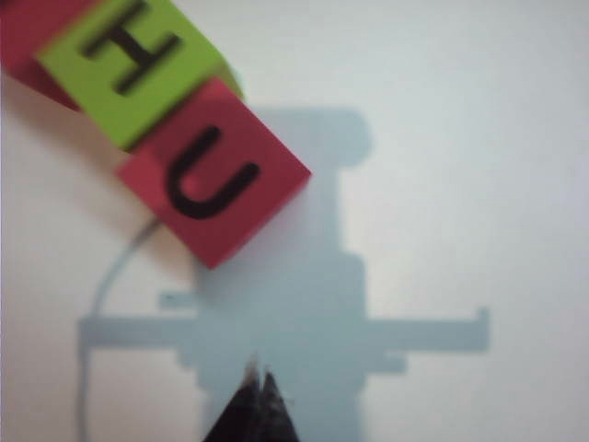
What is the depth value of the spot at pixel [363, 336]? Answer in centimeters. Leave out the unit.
19.4
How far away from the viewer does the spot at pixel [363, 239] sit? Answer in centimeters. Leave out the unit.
19.7
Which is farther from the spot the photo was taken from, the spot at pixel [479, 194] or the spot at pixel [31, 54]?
spot at pixel [479, 194]
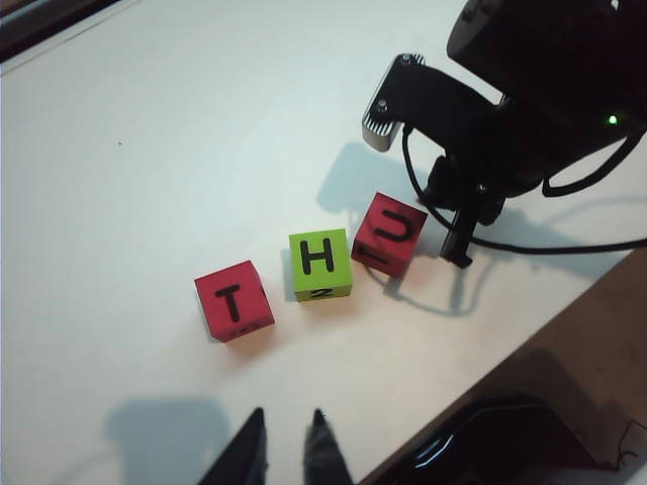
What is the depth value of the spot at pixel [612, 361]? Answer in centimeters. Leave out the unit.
116.5
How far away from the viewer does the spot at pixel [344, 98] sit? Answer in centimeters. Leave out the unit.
50.4
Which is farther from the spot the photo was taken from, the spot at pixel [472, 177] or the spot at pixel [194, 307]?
spot at pixel [194, 307]
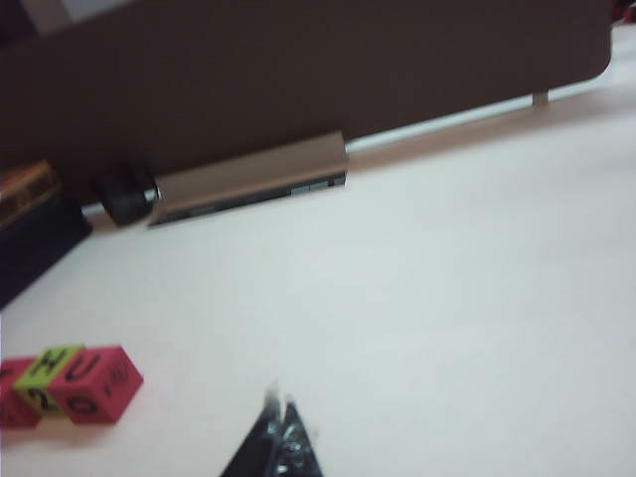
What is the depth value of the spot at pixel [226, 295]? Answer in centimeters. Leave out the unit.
54.3
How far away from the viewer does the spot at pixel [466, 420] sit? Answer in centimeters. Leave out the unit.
31.5
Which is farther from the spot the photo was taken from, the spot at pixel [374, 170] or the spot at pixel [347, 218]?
spot at pixel [374, 170]
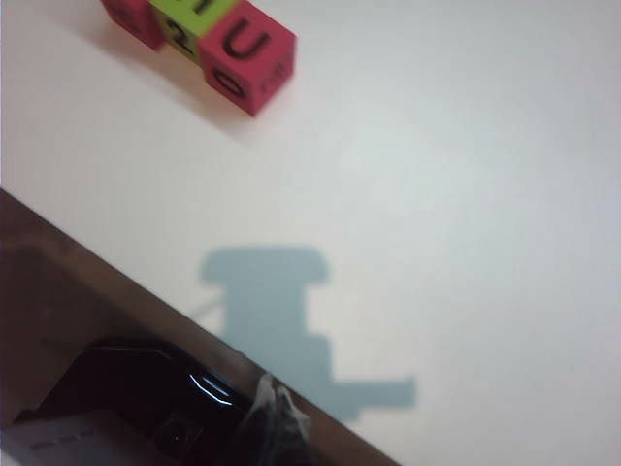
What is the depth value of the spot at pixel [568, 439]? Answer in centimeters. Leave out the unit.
30.9
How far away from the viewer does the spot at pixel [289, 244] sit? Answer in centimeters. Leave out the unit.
33.2
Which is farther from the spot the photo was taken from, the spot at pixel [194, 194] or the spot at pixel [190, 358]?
spot at pixel [190, 358]
